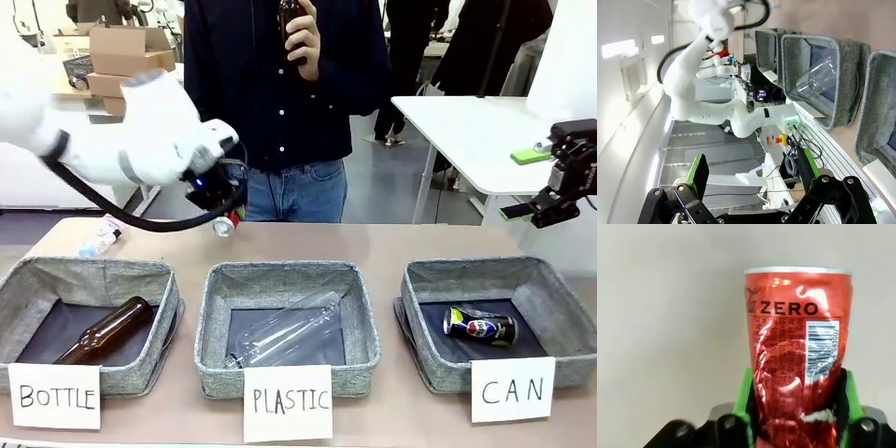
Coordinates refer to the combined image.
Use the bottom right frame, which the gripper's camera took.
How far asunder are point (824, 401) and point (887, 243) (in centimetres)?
19.2

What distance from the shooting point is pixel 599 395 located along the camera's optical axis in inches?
9.94

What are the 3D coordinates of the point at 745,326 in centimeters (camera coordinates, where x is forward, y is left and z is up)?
(25.4, 0.1, 0.8)

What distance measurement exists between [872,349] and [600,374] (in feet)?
0.82

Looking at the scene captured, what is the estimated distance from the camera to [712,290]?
247 mm

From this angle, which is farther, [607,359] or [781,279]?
[607,359]

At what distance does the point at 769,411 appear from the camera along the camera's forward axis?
0.13m

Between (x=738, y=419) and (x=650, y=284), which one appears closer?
(x=738, y=419)

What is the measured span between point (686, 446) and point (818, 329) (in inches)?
2.75

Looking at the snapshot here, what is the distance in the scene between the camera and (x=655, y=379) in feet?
0.83

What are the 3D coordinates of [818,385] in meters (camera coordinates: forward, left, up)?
(0.129, -0.031, -0.022)

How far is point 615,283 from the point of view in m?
0.24

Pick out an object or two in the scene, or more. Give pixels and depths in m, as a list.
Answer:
- red can [797,354]: 0.126 m

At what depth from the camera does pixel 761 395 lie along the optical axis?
13.3 cm

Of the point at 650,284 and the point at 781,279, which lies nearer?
the point at 781,279

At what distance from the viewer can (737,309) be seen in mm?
251

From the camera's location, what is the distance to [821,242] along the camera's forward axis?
0.810 feet

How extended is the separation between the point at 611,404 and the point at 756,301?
19.6 cm
